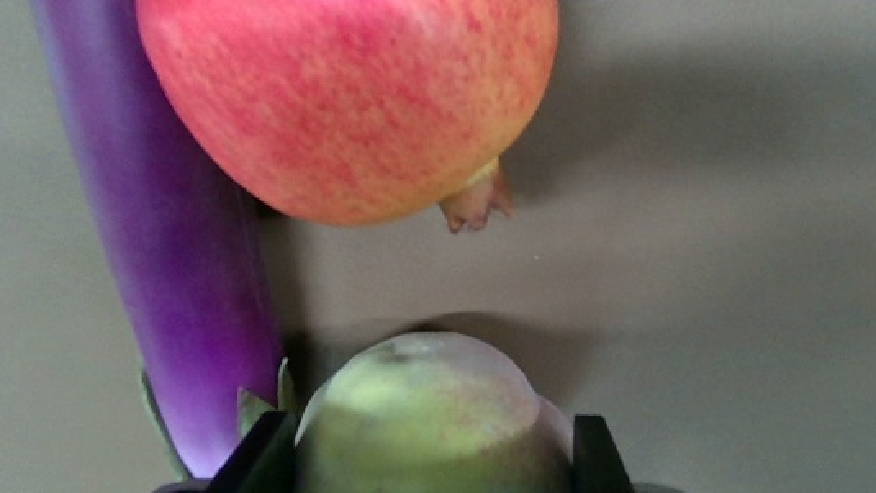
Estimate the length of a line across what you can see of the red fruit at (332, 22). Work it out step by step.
Real span ≈ 7.1 cm
Endpoints: (139, 22), (557, 22)
Span in the image = 557 - 139 = 418 px
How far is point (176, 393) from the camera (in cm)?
16.1
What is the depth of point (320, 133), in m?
0.10
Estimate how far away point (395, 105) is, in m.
0.10
